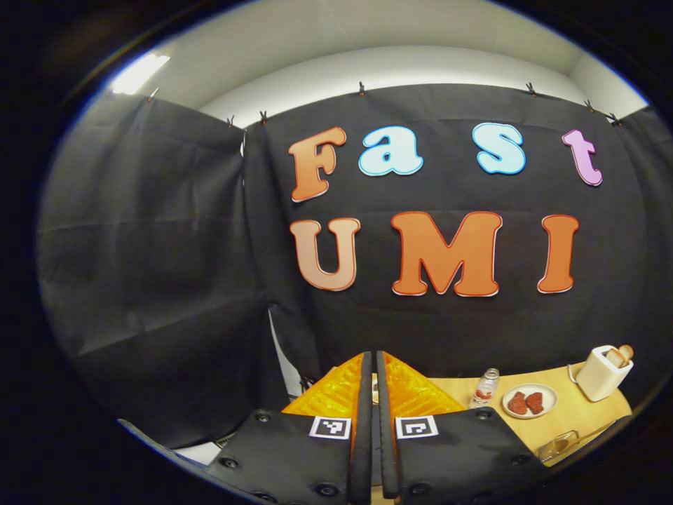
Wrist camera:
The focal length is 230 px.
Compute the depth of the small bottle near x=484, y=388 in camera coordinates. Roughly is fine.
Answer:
Around 388 mm
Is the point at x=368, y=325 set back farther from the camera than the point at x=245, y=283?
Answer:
No
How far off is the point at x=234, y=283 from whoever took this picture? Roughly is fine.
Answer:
Around 937 mm
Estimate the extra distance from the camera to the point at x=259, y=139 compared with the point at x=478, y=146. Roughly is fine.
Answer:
Around 460 mm
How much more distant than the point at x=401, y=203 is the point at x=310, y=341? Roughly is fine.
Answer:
Around 407 mm
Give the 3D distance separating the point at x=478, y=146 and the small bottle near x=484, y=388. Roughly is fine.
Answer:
Around 834 mm
